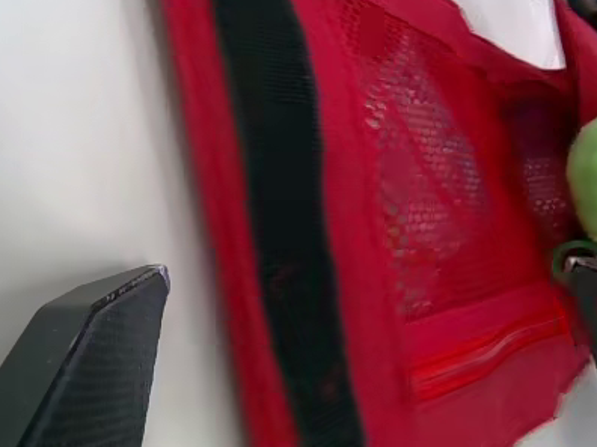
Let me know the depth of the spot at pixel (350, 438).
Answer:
11.6cm.
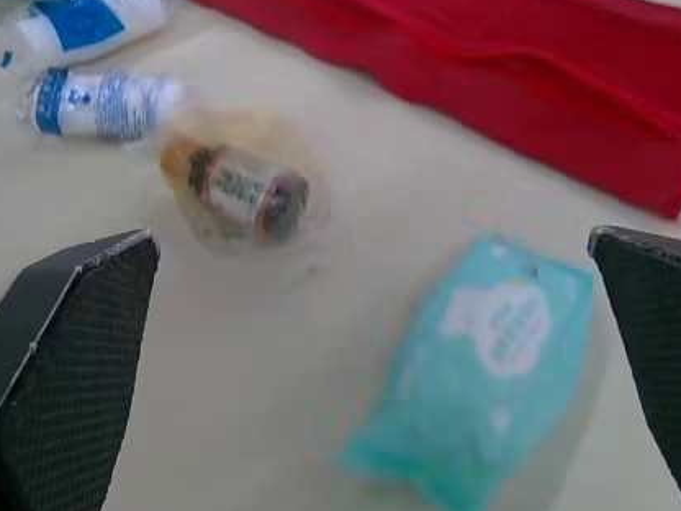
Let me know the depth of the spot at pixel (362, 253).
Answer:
24.0cm.
